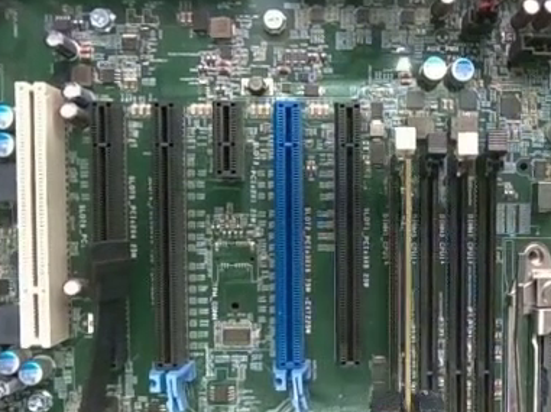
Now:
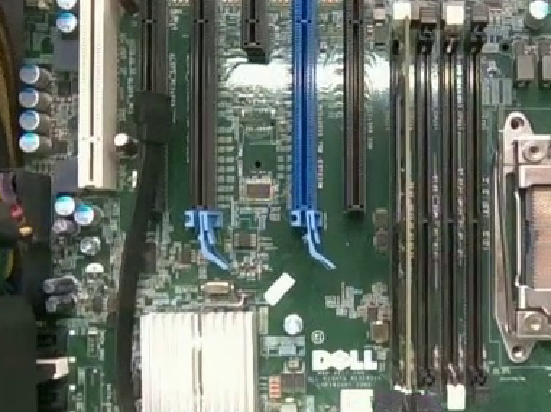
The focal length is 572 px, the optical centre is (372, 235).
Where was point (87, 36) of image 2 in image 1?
[26, 166]
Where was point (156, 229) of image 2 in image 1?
[118, 381]
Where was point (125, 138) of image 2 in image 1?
[76, 285]
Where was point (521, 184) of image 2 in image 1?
[539, 330]
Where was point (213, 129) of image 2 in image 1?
[182, 269]
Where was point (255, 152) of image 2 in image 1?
[232, 292]
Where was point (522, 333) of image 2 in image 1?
out of view
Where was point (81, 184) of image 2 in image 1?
[25, 343]
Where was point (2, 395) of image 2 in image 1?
out of view
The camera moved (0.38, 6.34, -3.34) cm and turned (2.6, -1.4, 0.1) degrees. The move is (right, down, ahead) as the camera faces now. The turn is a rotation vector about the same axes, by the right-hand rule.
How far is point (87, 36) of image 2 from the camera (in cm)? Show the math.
In image 1: (26, 166)
Lens distortion: small
Corrected for the turn = (26, 166) rotated by (-2.6, 1.4, -0.1) degrees = (46, 194)
Disparity in y = 194 - 36 = 158 px
Pixels from centre = 194 - 235 = -41 px
Depth = (focal length · move down - pixels from centre · move ahead) / disparity = (572 · 6.34 - (-41) · (-3.34)) / 158 = (3626.48 - 136.94) / 158 = 3489.54 / 158 = 22.1 cm
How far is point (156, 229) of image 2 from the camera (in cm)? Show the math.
In image 1: (118, 381)
Lens distortion: small
Corrected for the turn = (118, 381) rotated by (-2.6, 1.4, -0.1) degrees = (132, 408)
Disparity in y = 408 - 229 = 179 px
Pixels from centre = 408 - 235 = 173 px
Depth = (focal length · move down - pixels from centre · move ahead) / disparity = (572 · 6.34 - 173 · (-3.34)) / 179 = (3626.48 - (-577.82)) / 179 = 4204.3 / 179 = 23.5 cm
